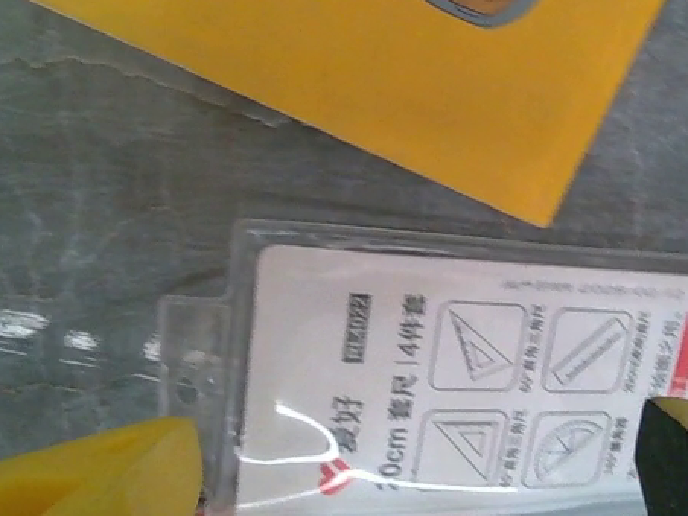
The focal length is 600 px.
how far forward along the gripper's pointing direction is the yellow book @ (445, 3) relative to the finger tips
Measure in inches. Roughly 2.5 in ahead of the tips.
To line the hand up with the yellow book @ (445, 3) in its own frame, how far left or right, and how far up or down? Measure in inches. Move the gripper 0.2 in to the right and 2.2 in up.
